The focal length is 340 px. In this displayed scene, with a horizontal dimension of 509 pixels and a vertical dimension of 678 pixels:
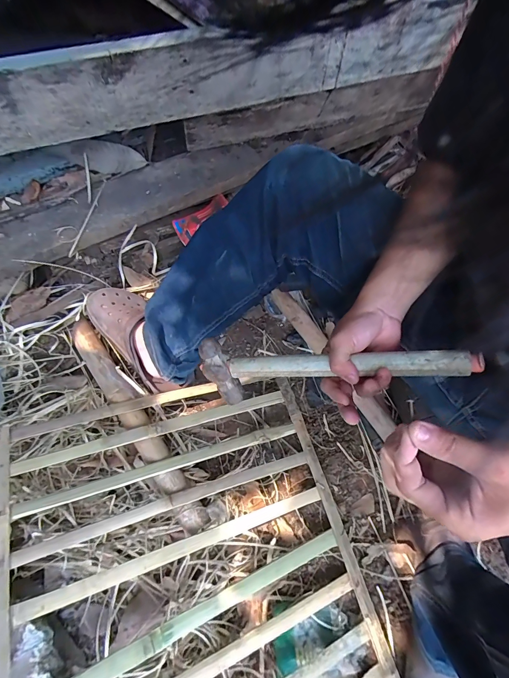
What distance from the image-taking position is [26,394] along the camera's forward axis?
635mm

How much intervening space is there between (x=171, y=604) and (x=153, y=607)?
0.085 feet

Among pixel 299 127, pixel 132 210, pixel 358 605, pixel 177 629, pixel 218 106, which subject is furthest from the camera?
pixel 299 127

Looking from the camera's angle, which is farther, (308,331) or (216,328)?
(308,331)

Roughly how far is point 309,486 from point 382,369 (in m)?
0.352

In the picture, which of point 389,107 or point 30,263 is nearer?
point 30,263

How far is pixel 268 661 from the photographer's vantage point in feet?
1.638

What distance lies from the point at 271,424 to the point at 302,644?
33.0cm

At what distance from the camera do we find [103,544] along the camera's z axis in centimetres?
52.5

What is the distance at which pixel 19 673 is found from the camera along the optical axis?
1.405 ft

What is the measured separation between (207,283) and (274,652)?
563 millimetres

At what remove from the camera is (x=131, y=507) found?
56.1 cm

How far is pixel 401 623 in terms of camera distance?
522 millimetres

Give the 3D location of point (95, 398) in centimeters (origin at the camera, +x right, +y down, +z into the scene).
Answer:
(-29.4, 11.0, 62.4)

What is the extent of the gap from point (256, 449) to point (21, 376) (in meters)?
0.480

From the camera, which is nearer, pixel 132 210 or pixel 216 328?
pixel 216 328

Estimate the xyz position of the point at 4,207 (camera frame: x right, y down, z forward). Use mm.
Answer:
(-497, -261, 668)

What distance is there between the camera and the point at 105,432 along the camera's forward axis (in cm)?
60.1

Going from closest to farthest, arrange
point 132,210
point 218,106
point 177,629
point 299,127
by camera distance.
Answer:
point 177,629
point 218,106
point 132,210
point 299,127

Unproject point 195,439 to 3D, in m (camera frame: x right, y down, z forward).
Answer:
(-0.112, 0.189, 0.637)

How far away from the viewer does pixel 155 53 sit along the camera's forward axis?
0.491m

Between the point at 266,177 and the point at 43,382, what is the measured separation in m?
0.554

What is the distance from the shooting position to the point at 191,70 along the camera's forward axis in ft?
1.744
